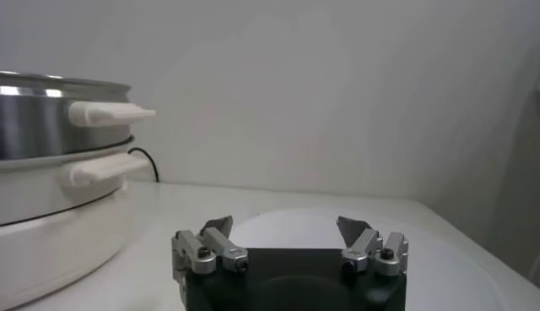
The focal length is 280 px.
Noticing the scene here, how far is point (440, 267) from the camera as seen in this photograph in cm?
34.4

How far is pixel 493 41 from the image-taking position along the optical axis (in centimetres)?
58.4

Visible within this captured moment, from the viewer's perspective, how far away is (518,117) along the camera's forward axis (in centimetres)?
61.2

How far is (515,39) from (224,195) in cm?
70.8

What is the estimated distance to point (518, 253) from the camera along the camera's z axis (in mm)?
673

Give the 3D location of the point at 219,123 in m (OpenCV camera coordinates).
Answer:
(-0.126, -0.077, 0.651)

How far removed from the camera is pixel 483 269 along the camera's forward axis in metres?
0.380

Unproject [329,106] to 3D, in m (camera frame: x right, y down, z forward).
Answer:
(0.128, -0.115, 0.630)

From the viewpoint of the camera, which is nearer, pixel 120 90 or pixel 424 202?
pixel 120 90

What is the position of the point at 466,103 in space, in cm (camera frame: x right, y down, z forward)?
(43.1, -11.9, 61.2)

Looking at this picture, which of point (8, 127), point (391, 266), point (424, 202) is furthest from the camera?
point (424, 202)

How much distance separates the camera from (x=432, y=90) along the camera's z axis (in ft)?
2.001

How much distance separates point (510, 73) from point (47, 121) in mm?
813

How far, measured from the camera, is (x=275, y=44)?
61.1cm

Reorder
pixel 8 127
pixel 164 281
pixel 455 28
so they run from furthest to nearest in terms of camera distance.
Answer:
pixel 455 28 → pixel 164 281 → pixel 8 127

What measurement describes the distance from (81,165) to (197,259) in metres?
0.206

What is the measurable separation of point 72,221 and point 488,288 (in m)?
0.445

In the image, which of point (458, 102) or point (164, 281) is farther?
point (458, 102)

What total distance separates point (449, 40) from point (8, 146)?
2.425 ft

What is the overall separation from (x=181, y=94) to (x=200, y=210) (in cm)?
28.6

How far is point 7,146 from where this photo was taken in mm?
231

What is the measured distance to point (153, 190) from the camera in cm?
62.3

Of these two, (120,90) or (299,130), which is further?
(299,130)
